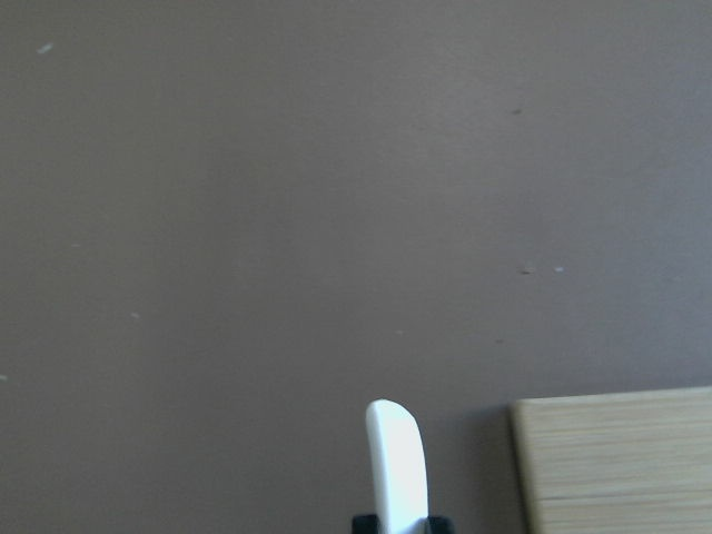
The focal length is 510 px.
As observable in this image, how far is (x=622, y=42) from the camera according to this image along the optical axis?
298 mm

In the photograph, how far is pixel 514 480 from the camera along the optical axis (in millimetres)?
232

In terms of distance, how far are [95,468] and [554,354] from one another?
0.232 meters

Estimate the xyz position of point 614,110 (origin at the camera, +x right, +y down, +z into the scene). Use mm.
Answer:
(143, -86, 286)

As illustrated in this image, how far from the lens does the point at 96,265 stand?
28.6 cm

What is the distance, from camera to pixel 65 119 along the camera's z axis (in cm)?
31.9

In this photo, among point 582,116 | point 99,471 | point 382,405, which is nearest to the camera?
point 382,405

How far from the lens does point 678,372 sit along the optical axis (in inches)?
9.48

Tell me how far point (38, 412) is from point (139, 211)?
11.7cm

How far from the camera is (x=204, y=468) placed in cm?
24.8

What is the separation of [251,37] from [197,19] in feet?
0.135

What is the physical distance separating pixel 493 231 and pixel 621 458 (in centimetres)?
12.0

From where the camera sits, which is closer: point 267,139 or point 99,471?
point 99,471

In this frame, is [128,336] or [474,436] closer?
[474,436]

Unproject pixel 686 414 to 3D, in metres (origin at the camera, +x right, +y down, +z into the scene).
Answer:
(0.140, 0.064, 0.219)

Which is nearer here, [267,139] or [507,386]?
[507,386]

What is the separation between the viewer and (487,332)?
0.255m

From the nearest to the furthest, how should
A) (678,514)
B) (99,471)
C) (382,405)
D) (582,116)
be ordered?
(382,405) → (678,514) → (99,471) → (582,116)

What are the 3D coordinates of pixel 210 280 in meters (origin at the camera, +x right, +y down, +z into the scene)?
(-0.079, 0.008, 0.277)

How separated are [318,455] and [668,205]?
21.8cm

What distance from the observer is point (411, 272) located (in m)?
0.269

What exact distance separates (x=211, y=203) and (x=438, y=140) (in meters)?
0.133

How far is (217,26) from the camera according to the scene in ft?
1.084
